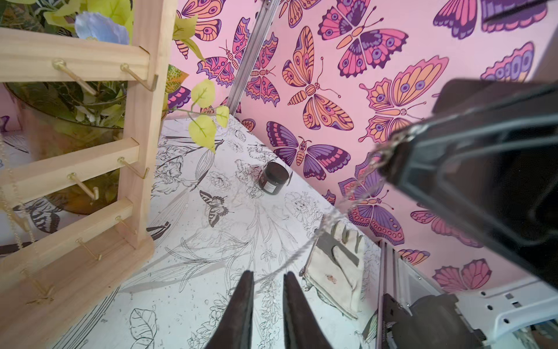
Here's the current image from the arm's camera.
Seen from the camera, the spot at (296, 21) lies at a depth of 0.62 meters.
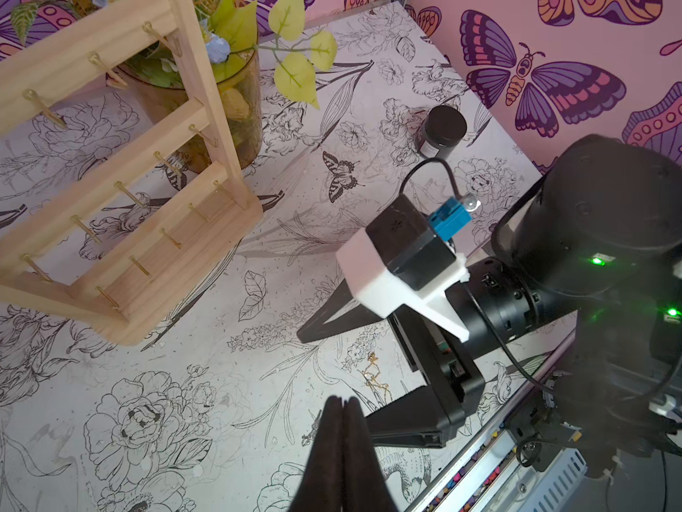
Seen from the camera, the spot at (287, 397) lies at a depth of 0.38 meters.
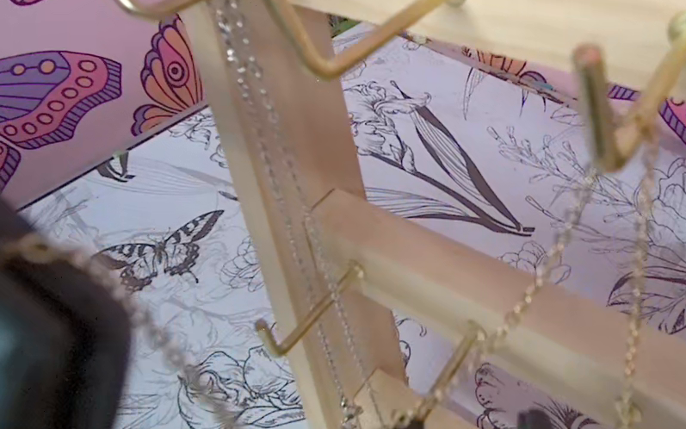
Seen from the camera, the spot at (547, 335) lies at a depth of 0.13 meters.
